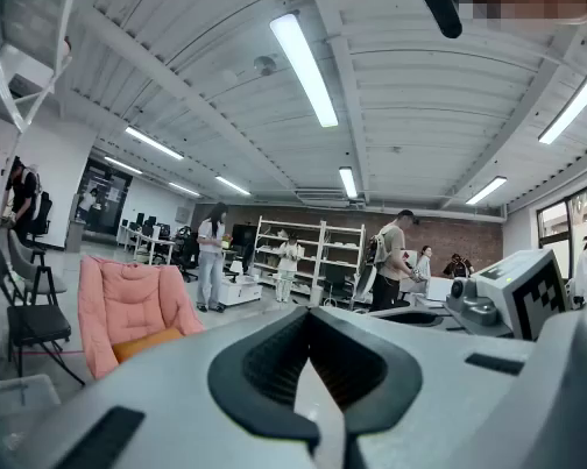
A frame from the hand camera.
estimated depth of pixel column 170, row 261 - 14 ft
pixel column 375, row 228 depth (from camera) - 14 ft
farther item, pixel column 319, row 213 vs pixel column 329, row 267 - Pixel column 319, row 213
